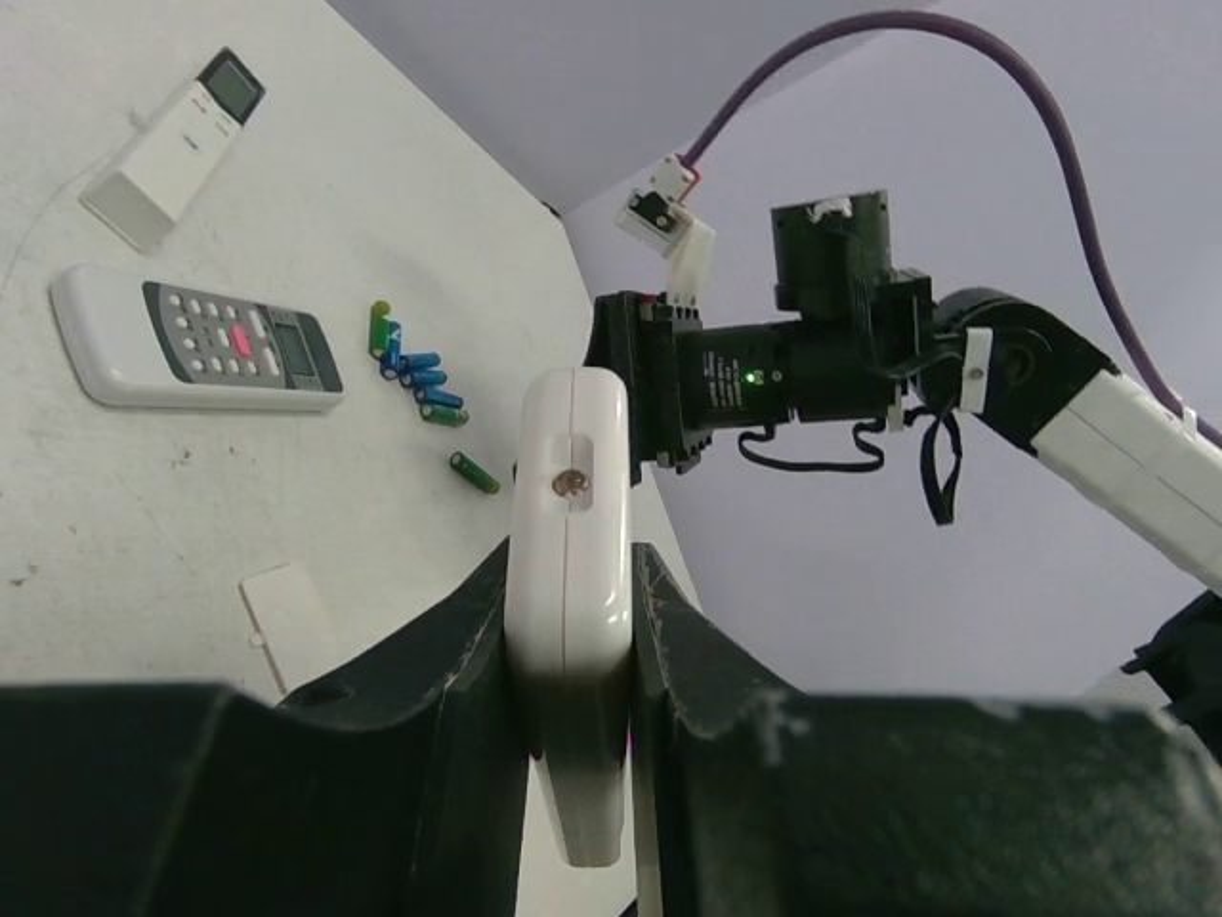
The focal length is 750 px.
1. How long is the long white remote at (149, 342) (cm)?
Approximately 12.8cm
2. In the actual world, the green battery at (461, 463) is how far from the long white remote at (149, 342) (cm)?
Approximately 21.8cm
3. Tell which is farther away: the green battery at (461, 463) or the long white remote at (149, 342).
The green battery
